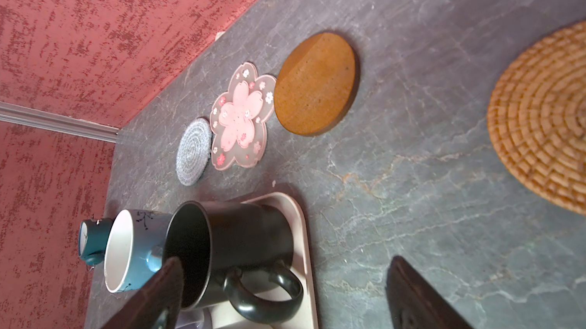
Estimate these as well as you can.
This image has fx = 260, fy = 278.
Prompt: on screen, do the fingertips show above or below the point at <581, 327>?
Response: above

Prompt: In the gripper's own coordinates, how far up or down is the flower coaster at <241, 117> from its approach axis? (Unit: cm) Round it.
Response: down by 7 cm

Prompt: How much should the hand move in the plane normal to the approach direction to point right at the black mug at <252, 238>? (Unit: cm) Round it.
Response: left by 3 cm; down by 9 cm

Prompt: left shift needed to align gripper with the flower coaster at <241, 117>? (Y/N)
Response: Y

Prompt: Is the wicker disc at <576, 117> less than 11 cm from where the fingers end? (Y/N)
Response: N

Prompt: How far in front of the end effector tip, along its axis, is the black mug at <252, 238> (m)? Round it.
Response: 0.10 m

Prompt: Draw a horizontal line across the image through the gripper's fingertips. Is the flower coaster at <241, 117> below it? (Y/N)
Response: N

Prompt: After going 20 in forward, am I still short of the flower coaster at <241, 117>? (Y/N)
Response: N

